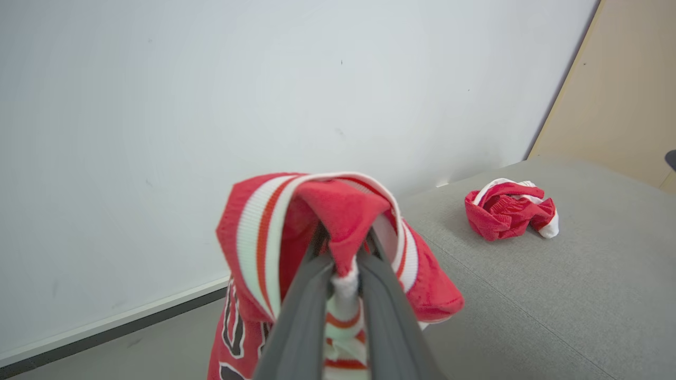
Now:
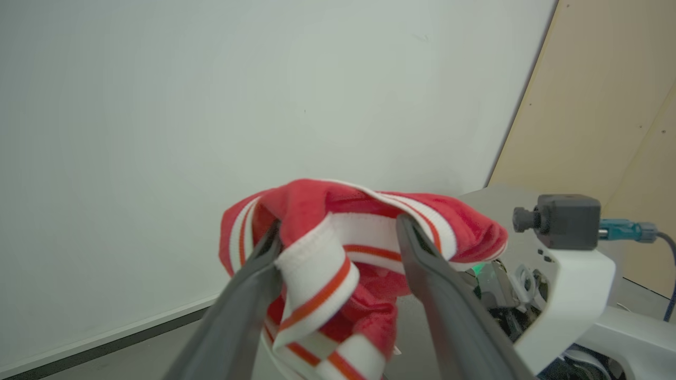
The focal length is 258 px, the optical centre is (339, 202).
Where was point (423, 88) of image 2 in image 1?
[474, 41]
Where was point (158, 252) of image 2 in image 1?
[185, 224]
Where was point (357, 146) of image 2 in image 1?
[398, 108]
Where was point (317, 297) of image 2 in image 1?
moved
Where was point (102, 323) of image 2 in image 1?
[129, 299]
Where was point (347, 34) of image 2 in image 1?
out of view
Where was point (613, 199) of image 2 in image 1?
[673, 174]
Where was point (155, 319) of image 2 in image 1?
[184, 295]
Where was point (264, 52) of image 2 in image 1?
out of view
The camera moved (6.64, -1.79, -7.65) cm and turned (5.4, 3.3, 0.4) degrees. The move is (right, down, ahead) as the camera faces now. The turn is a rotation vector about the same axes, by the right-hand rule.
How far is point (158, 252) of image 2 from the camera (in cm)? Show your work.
In image 1: (185, 224)
Lens distortion: small
Without the rotation = (185, 224) rotated by (-5.4, -3.3, -0.4) degrees = (162, 251)
Disparity in x = 162 - 158 = 4 px, too small to triangulate
Depth by eye: about 59.3 cm
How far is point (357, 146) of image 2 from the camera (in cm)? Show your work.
In image 1: (398, 108)
Lens distortion: small
Without the rotation = (398, 108) rotated by (-5.4, -3.3, -0.4) degrees = (381, 135)
Disparity in x = 381 - 357 = 24 px
Pixels from centre = 381 - 339 = 42 px
Depth = (focal length * move right - pixels from centre * move ahead) / disparity = (258 * 6.64 - 42 * (-7.65)) / 24 = (1713.12 - (-321.3)) / 24 = 2034.42 / 24 = 84.8 cm
